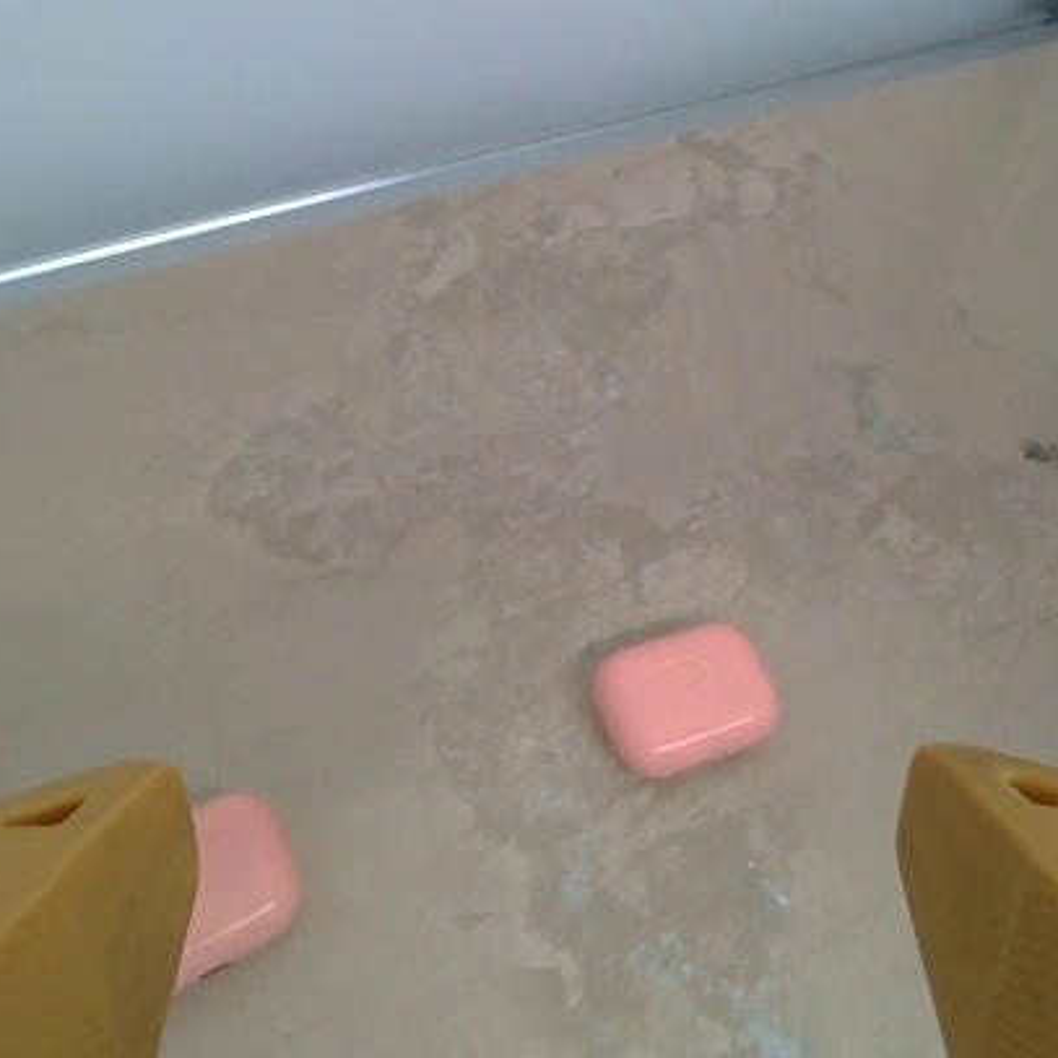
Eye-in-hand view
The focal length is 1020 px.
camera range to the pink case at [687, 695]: 337 millimeters
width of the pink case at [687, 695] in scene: 59 millimeters
